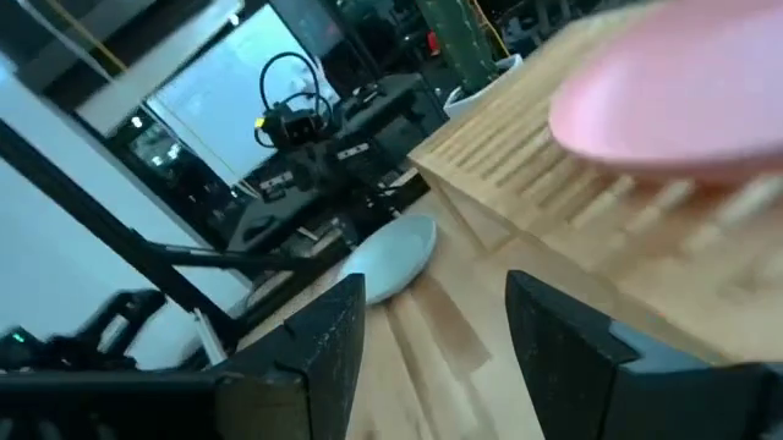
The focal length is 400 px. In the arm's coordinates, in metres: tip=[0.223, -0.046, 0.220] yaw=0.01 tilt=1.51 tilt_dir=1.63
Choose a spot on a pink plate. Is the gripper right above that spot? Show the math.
Pink plate: pixel (667, 110)
Spot straight below the gripper: (551, 433)
Gap right in the image ≈ 0.119 m
Gap up in the image ≈ 0.114 m
Image right, in the arm's axes = (cos(yaw), sin(yaw)) = (cos(0.01), sin(0.01)) = (1.000, 0.010)
Image up, in the arm's axes = (-sin(yaw), cos(yaw)) = (-0.010, 1.000)
Move = gap right × image right + gap up × image up = 0.119 × (1.000, 0.010) + 0.114 × (-0.010, 1.000) = (0.118, 0.115) m
Target = tip + move = (0.223, -0.046) + (0.118, 0.115) = (0.341, 0.069) m
Distance to move = √(0.118² + 0.115²) = 0.165 m
Lined up (within 0.02 m)? 0.165 ≥ 0.02, so no
